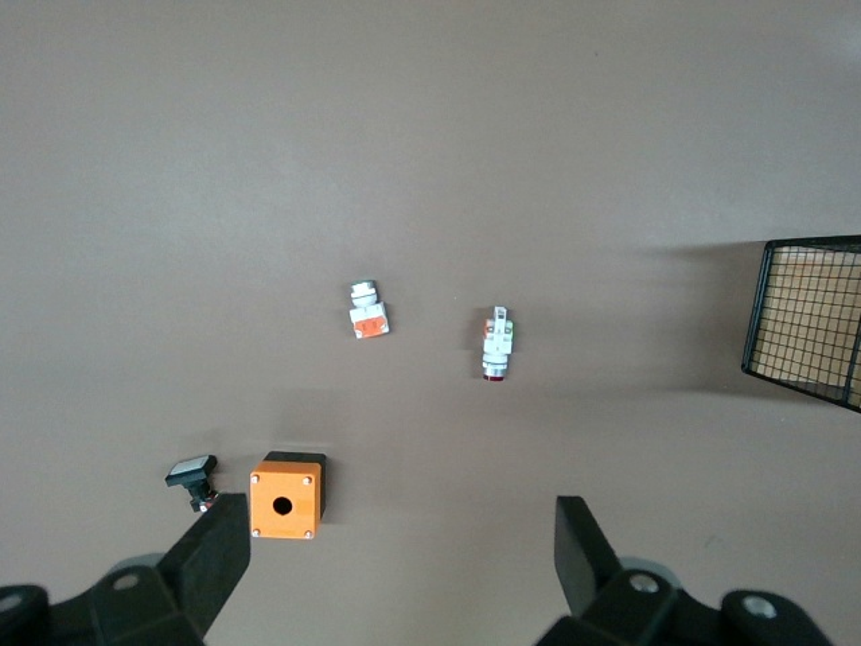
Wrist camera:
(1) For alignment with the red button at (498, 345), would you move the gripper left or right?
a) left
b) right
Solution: b)
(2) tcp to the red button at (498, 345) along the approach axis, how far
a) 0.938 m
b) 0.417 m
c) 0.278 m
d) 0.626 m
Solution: b)
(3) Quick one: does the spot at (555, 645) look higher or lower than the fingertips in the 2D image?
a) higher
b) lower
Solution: b)
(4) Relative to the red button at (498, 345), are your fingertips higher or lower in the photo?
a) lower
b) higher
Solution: a)
